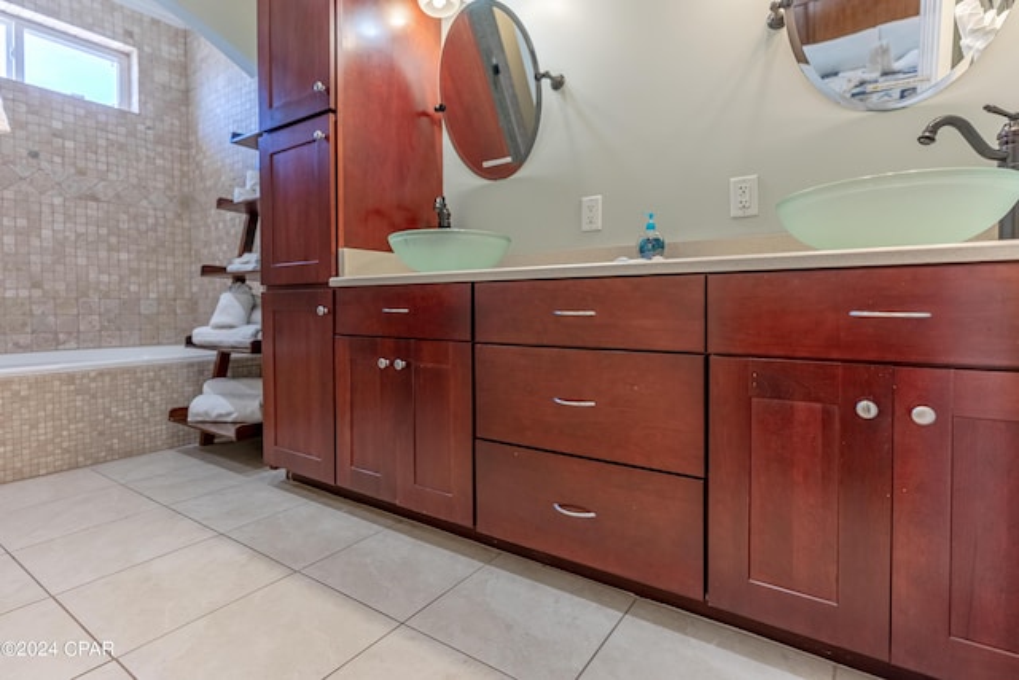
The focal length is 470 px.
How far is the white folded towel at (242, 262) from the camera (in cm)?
236.5
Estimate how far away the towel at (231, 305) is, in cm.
238.5
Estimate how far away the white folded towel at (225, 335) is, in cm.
230.3
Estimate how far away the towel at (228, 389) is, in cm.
236.9
